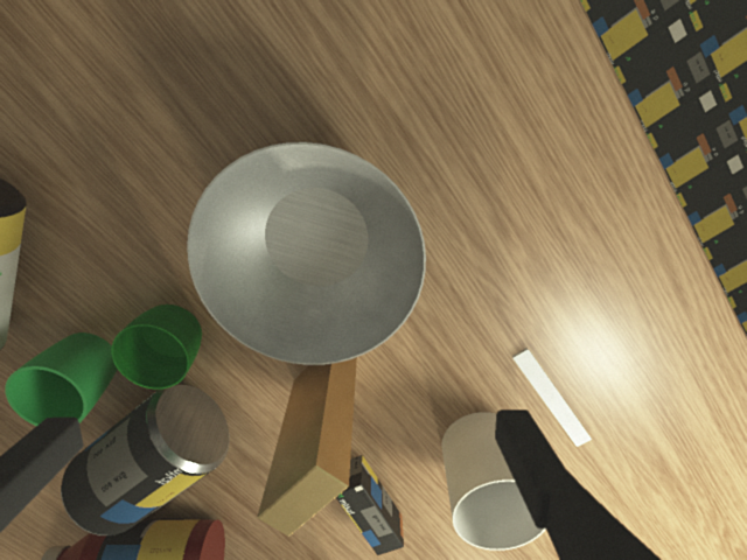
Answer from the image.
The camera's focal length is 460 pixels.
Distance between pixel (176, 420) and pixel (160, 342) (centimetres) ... 6.3 cm
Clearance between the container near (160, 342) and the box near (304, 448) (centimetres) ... 7.6 cm
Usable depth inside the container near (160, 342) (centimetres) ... 3.5 cm
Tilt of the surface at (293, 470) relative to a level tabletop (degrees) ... 90°
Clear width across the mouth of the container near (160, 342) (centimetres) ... 5.2 cm
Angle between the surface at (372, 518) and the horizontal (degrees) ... 0°
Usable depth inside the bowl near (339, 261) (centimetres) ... 4.9 cm
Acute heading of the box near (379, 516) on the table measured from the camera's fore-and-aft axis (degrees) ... 26°
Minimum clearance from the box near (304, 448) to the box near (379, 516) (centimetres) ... 7.5 cm
